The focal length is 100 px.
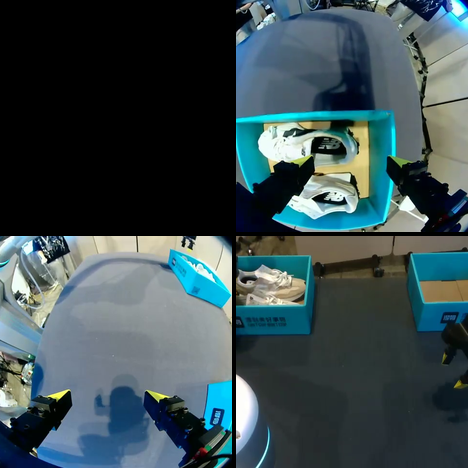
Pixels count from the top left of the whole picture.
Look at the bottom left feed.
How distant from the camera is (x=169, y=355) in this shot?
272 mm

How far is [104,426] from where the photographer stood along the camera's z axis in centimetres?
22.8

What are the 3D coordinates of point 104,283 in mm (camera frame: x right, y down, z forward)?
(-49, -317, 395)

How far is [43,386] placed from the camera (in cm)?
27.7

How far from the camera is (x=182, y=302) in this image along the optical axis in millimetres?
328

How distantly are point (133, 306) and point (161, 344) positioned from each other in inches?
6.58

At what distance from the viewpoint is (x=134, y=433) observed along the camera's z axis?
21.5 centimetres

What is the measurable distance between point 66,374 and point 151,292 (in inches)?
17.37

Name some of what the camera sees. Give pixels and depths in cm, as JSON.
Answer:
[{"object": "dark counter", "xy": [130, 332], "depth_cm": 30.5}]

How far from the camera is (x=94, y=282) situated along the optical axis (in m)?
0.41

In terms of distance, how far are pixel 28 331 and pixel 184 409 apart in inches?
30.70

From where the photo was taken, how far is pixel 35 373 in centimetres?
29.5

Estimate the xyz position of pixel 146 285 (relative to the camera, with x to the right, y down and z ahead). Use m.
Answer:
(0.140, -0.295, 0.369)

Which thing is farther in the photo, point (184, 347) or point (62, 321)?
point (62, 321)

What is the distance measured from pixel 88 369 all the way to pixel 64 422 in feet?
0.65

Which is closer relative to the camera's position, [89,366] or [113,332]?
[89,366]

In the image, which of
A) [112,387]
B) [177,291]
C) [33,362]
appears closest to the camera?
[112,387]

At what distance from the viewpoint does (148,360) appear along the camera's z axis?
27.4 cm
